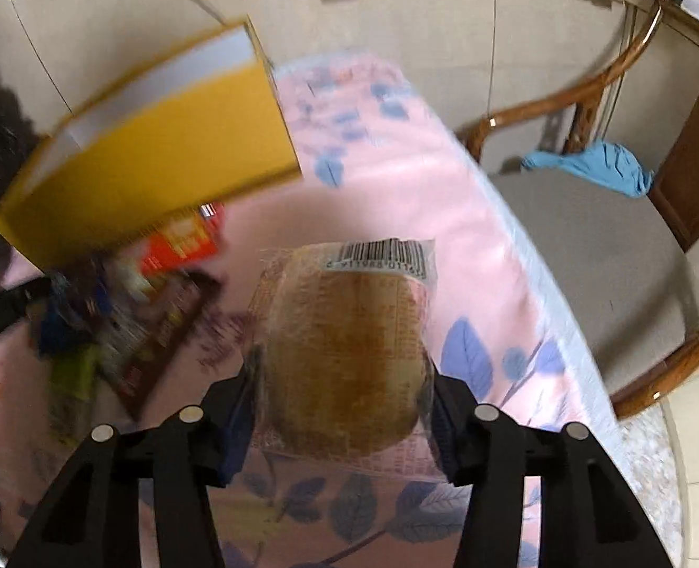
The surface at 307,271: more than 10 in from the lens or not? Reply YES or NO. NO.
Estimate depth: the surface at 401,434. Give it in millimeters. ~87 mm.
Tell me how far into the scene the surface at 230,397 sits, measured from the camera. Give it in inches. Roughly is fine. ~3 in.
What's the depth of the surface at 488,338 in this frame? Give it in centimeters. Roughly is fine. ~18 cm.
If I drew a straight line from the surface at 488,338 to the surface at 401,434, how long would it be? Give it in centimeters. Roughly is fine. ~12 cm.
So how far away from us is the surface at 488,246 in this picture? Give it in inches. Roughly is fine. ~8 in.
